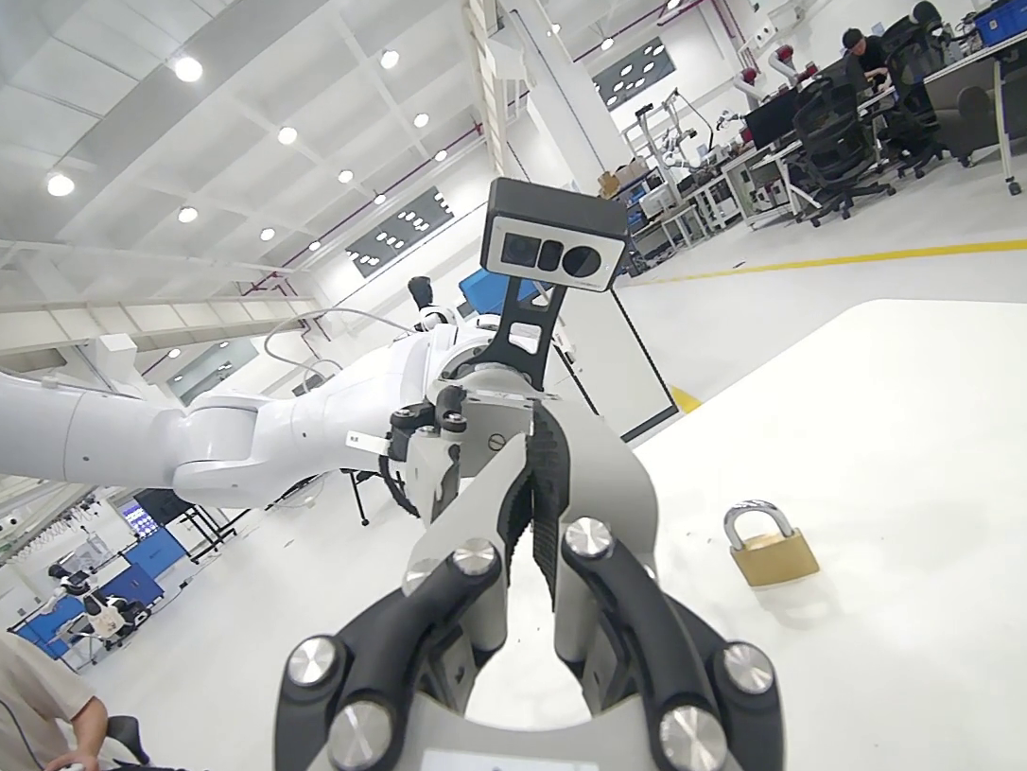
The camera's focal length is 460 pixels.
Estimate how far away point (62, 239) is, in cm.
335.0
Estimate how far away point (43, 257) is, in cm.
336.0
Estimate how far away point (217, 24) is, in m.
2.71
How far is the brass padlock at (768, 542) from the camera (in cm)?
27.2
